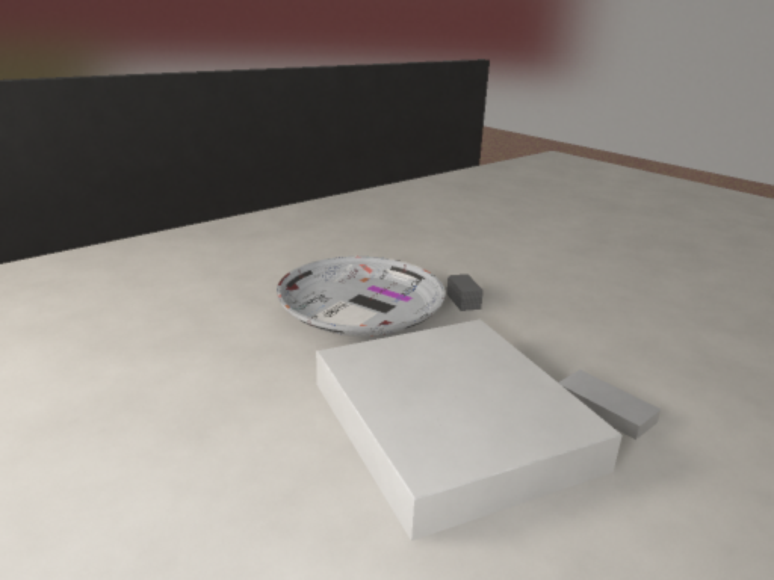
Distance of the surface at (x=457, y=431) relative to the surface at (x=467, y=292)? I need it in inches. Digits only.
8.9
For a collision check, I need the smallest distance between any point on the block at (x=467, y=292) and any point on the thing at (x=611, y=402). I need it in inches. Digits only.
5.3
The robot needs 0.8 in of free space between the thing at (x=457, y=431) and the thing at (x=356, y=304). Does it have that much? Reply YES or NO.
YES
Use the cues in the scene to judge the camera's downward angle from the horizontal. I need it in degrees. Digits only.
25
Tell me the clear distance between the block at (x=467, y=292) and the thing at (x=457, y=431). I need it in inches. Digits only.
2.9
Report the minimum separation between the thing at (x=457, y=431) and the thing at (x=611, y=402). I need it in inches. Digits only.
0.8
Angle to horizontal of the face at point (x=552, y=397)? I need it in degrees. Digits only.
0
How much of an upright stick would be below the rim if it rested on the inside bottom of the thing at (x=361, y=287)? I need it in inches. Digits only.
0.6
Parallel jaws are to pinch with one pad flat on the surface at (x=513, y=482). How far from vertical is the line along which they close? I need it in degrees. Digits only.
90
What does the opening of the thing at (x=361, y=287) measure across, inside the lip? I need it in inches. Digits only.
6.0
